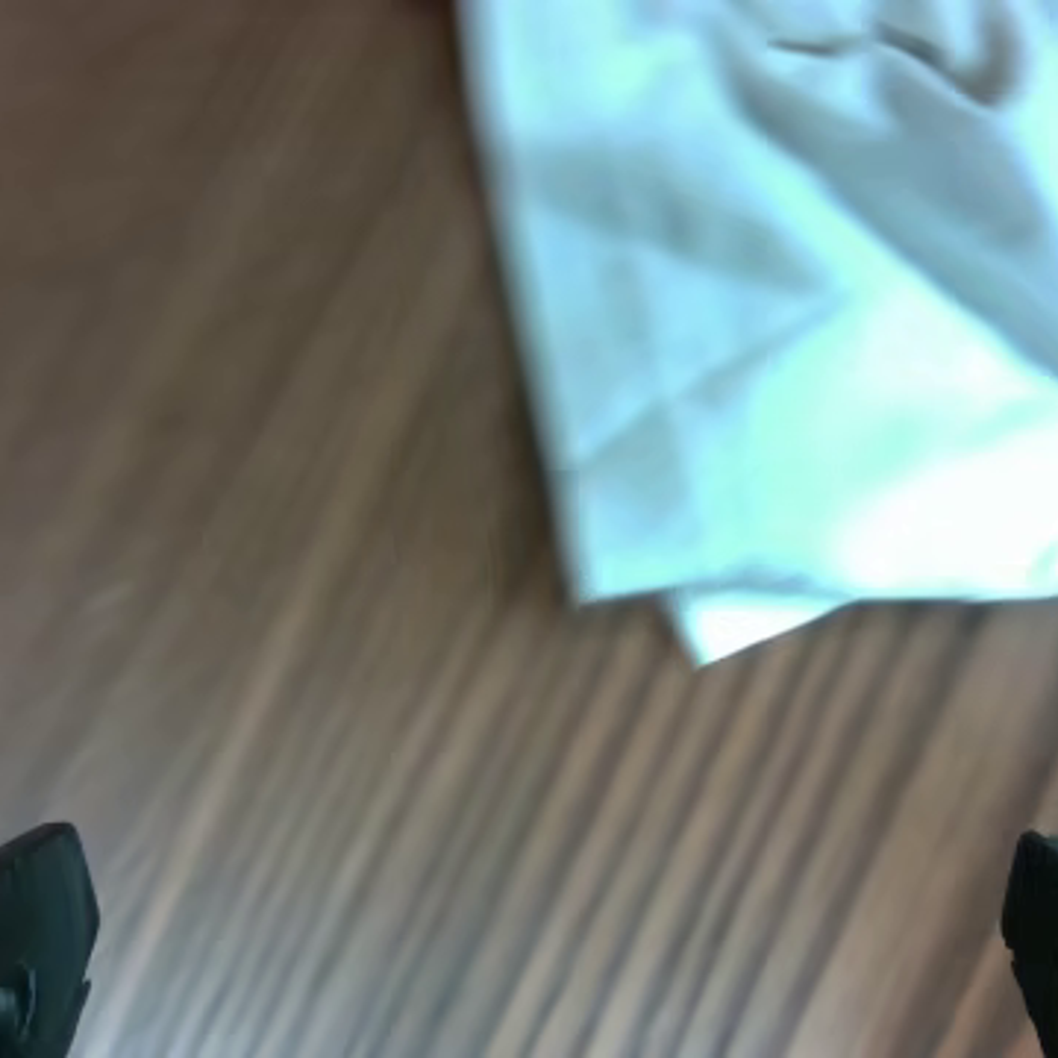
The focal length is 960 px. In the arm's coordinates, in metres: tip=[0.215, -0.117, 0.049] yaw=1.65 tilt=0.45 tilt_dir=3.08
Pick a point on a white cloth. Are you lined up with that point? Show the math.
White cloth: at (1012, 289)
Where the gripper would land: (545, 745)
Gap right in the picture ~ 0.073 m
Gap up in the picture ~ 0.072 m
Picture right, in the arm's axes = (cos(yaw), sin(yaw)) = (cos(1.65), sin(1.65)) = (-0.079, 0.997)
Picture up, in the arm's axes = (-sin(yaw), cos(yaw)) = (-0.997, -0.079)
Move = gap right * picture right + gap up * picture up = 0.073 * (-0.079, 0.997) + 0.072 * (-0.997, -0.079) = (-0.078, 0.067) m
Goal = tip + move = (0.215, -0.117) + (-0.078, 0.067) = (0.137, -0.050) m
Distance to move = sqrt((-0.078)**2 + 0.067**2) = 0.103 m
Lined up (within 0.02 m)? 0.103 >= 0.02, so no
